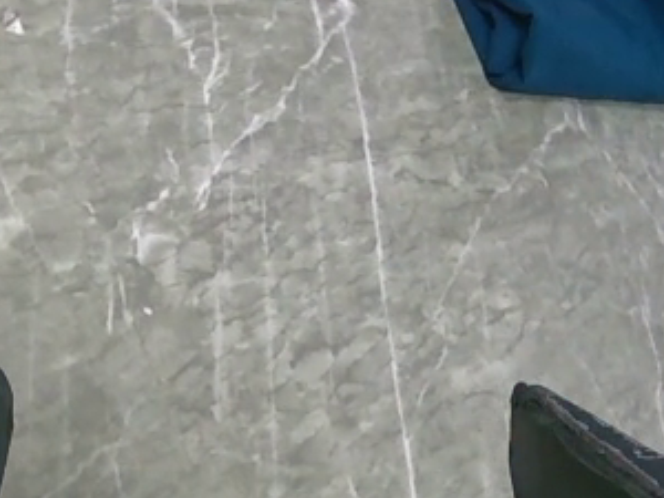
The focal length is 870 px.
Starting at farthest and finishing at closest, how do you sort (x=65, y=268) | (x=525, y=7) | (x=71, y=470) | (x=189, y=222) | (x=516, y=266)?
1. (x=525, y=7)
2. (x=516, y=266)
3. (x=189, y=222)
4. (x=65, y=268)
5. (x=71, y=470)

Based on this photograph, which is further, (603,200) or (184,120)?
(603,200)

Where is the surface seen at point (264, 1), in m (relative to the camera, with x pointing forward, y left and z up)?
(0.539, 0.042, 0.152)

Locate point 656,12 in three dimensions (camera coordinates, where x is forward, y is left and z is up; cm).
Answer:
(75.4, -27.3, 19.9)

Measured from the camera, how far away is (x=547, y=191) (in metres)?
0.613

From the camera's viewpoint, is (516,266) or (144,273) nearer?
(144,273)

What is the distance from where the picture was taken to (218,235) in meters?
0.439

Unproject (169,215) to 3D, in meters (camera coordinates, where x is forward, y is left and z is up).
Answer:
(0.428, 0.081, 0.016)

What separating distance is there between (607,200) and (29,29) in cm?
42.4

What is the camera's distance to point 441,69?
0.610m

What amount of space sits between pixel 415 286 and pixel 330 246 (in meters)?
0.058

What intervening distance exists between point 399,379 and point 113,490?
0.171 m

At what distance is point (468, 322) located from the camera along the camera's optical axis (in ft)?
1.674

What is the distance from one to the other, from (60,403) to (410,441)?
7.22 inches

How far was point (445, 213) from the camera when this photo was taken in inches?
21.39

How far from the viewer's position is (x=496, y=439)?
48.2 centimetres

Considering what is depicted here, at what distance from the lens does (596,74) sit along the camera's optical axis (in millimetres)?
675

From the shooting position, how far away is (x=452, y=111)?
0.594 metres

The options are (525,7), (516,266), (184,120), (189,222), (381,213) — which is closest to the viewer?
(189,222)

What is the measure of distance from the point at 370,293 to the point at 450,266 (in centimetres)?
6.9

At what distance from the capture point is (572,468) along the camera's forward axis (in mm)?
115

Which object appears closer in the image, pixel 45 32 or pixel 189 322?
pixel 189 322

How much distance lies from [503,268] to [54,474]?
12.35 inches
